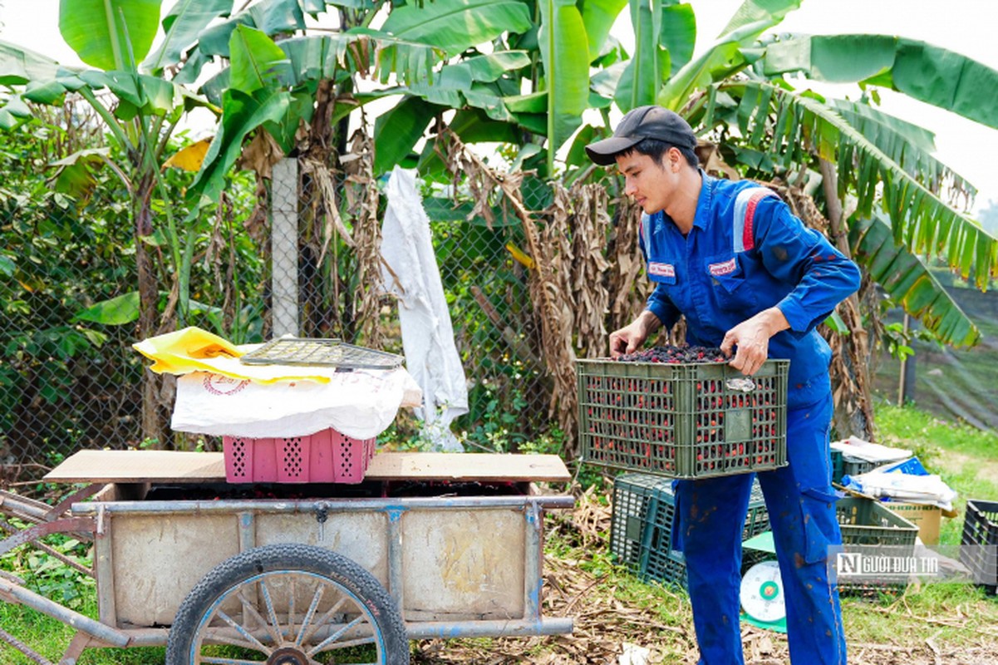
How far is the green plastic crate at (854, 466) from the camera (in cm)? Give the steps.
Endpoints: (830, 450), (876, 466)
Physical span ≈ 32.9 cm
Span in pixels = sqrt((876 - 830)^2 + (466 - 450)^2) = 49 px
Focal length ≈ 840 px
Depth = focal length * physical span / span in pixels = 840 * 32.9 / 49 = 564.0 cm
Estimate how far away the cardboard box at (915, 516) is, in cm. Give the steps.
Endpoints: (885, 504), (942, 510)
Physical span ≈ 35.9 cm
Span in pixels = sqrt((942 - 885)^2 + (510 - 504)^2) = 57 px
Depth = focal length * physical span / span in pixels = 840 * 35.9 / 57 = 529.1 cm
